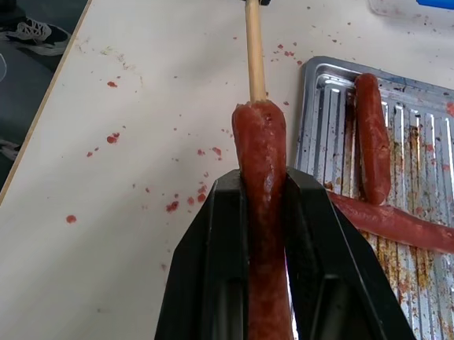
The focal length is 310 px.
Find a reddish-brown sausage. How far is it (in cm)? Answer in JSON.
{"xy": [385, 221], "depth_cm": 17.9}
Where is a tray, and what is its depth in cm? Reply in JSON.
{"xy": [450, 294], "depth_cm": 18.4}
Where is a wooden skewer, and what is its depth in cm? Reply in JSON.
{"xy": [252, 8], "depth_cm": 10.9}
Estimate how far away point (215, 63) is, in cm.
21.6
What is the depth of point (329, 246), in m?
0.061
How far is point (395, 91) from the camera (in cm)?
23.4
